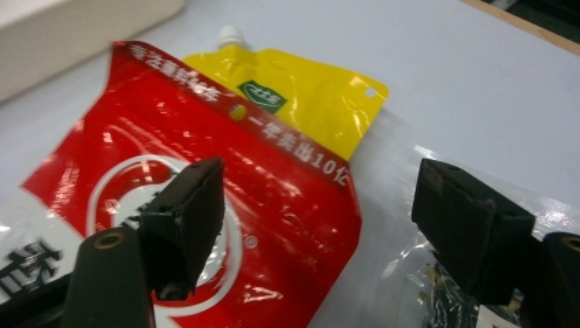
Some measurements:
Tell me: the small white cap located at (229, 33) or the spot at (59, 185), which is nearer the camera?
the spot at (59, 185)
